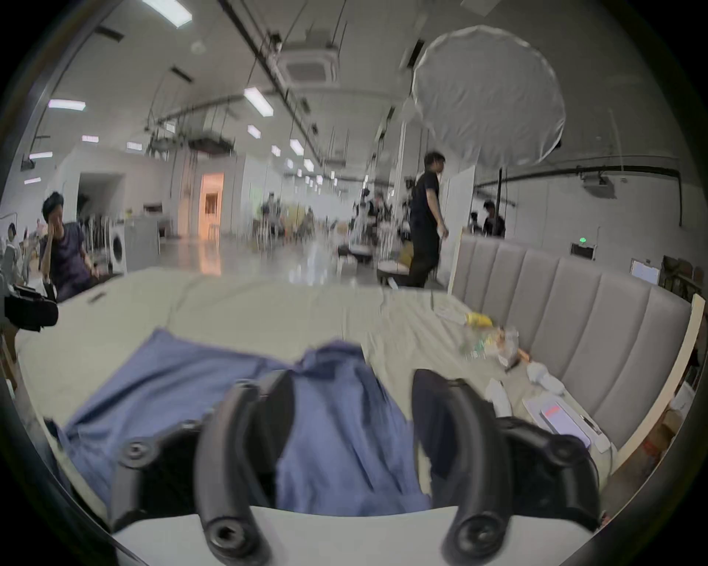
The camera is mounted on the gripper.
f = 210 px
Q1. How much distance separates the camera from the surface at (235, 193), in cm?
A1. 596.7 cm

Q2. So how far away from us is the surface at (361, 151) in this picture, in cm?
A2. 674.8 cm

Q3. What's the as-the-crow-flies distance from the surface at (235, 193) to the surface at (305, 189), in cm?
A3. 245.9 cm

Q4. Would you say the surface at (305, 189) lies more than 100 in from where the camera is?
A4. yes

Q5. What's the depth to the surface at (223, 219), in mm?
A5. 6172 mm

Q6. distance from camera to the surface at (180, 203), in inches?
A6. 206.6 in

